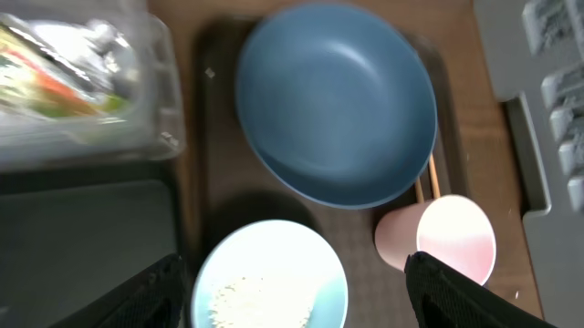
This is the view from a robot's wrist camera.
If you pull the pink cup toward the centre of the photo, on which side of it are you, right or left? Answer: left
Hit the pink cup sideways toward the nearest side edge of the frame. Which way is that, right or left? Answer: right
